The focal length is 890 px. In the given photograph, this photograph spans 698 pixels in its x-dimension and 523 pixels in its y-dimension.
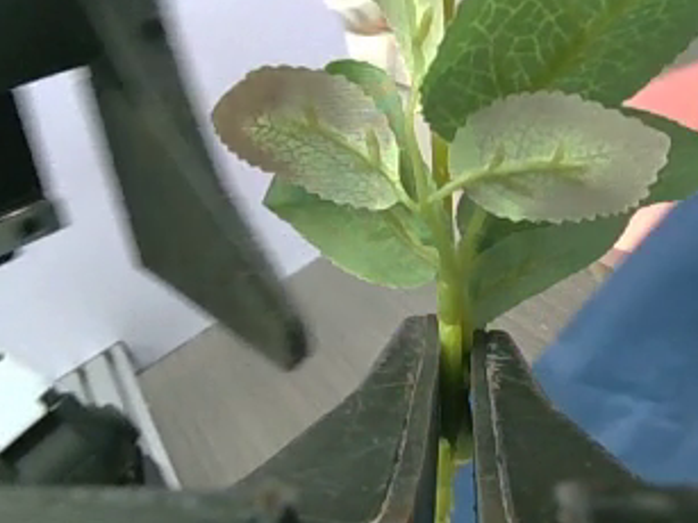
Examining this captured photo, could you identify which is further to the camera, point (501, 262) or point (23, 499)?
point (501, 262)

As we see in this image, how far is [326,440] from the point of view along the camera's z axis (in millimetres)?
94

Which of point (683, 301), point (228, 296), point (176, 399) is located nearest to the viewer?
point (228, 296)

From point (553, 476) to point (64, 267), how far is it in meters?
0.859

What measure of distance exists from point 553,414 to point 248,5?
32.21 inches

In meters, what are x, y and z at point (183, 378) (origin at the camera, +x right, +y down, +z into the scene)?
(-0.146, 0.105, 0.830)

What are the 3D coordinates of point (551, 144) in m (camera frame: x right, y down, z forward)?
(0.026, -0.015, 0.110)

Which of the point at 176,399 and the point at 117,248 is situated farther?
the point at 117,248

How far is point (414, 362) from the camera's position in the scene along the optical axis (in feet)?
0.391

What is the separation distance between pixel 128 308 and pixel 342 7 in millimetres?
396

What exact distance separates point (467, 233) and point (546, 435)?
0.143 feet

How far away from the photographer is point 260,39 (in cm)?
88.1

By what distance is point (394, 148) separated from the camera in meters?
0.124

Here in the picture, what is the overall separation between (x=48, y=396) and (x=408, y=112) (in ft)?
1.622

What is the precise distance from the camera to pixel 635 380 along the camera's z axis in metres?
0.384

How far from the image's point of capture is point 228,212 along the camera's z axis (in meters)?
0.204

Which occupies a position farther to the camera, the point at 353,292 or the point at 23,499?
the point at 353,292

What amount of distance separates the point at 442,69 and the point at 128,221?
0.144 meters

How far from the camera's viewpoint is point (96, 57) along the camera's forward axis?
0.707ft

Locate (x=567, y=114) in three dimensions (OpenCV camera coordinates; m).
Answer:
(0.027, -0.018, 0.107)

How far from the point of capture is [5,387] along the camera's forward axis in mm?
557

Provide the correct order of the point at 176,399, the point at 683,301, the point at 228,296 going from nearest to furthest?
the point at 228,296
the point at 683,301
the point at 176,399

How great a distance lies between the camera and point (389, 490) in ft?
0.259
